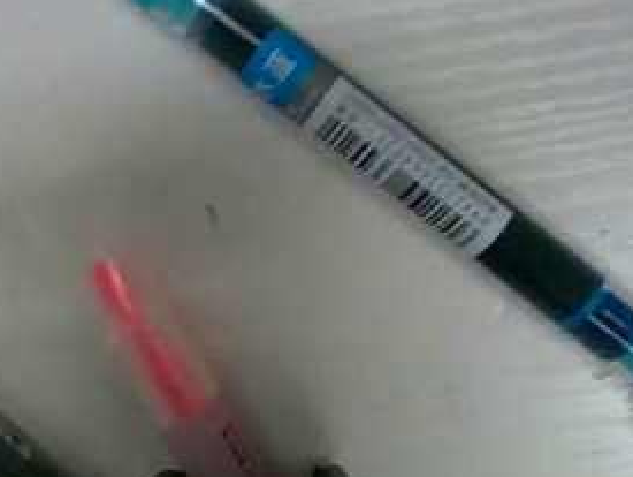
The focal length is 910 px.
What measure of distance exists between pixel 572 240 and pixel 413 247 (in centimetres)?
2.3

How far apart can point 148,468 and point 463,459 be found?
5.1cm

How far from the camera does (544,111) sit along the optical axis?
12.8cm

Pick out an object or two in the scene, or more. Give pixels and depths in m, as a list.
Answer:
- teal pen [463, 220]: 0.125 m
- pink pen [169, 381]: 0.139 m

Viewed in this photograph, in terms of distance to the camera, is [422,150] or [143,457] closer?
[422,150]

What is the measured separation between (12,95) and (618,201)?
0.283 feet

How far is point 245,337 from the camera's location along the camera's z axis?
0.138 meters

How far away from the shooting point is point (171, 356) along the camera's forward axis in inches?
5.47

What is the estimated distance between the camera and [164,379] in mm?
139

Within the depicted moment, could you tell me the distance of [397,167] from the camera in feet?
0.405

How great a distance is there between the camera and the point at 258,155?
0.131 m

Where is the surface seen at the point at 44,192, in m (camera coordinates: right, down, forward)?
(-0.040, -0.007, 0.134)

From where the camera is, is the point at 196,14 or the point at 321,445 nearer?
the point at 196,14

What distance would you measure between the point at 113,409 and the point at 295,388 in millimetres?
30

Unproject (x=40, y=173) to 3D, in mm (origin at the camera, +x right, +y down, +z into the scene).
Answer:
(-40, -9, 133)

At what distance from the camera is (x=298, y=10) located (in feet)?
0.411

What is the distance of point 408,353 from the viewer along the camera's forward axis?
138 millimetres
